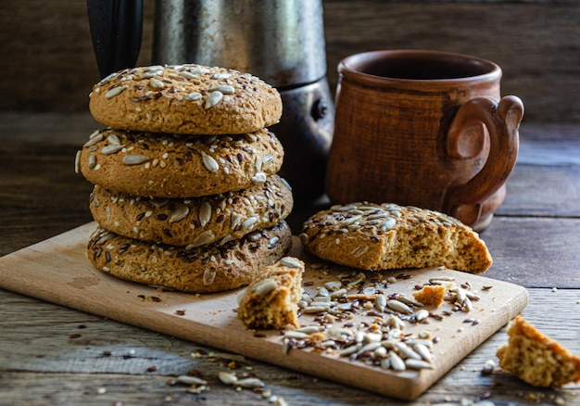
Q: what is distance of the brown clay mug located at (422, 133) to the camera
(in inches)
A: Estimated at 21.6 in.
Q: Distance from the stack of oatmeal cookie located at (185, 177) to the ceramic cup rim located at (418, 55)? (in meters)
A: Roughly 0.178 m.
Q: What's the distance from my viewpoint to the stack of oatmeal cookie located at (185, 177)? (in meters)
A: 0.472 m from the camera.
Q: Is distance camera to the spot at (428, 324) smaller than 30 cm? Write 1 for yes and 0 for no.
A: 0
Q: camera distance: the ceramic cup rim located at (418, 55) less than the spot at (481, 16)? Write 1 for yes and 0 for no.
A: 1
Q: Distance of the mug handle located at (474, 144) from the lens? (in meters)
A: Looks like 0.556 m.
